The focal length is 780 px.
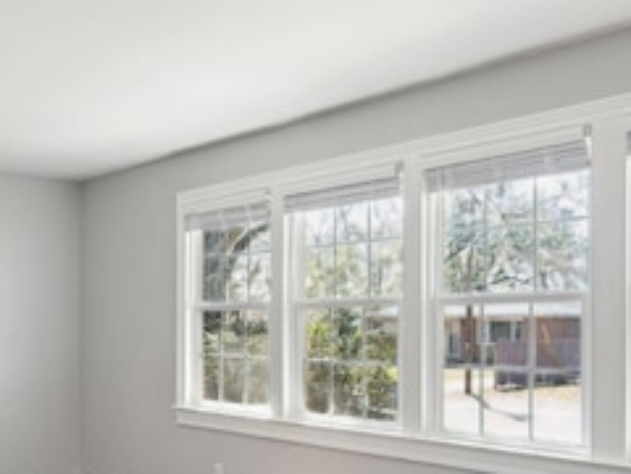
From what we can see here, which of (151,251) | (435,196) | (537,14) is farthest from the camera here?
(151,251)

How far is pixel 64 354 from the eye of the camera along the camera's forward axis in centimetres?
614

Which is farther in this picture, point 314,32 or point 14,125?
point 14,125

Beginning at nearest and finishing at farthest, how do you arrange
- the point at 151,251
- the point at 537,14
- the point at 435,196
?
the point at 537,14
the point at 435,196
the point at 151,251

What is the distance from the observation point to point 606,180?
11.7 ft

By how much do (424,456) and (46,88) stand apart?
268cm

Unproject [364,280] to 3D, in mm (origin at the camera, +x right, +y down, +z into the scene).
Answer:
(240, 256, 4428)

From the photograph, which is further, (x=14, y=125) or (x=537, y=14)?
(x=14, y=125)

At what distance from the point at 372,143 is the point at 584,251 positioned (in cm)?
128

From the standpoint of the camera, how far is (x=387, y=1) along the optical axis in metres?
3.18

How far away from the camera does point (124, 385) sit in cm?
577

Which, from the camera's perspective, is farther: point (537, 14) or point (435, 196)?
point (435, 196)

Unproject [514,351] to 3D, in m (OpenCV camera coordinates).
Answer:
(0.89, 0.55, 3.81)

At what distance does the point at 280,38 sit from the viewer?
11.4ft

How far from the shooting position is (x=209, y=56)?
365 cm

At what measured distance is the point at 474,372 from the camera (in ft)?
12.9

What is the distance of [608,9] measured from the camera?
3388mm

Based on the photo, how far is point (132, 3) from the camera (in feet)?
10.0

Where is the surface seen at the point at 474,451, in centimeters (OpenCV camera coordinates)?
(73, 102, 377)

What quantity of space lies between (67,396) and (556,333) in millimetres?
4018

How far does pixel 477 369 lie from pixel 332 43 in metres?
1.68

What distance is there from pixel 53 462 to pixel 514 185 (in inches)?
164

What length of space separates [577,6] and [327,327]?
209 cm
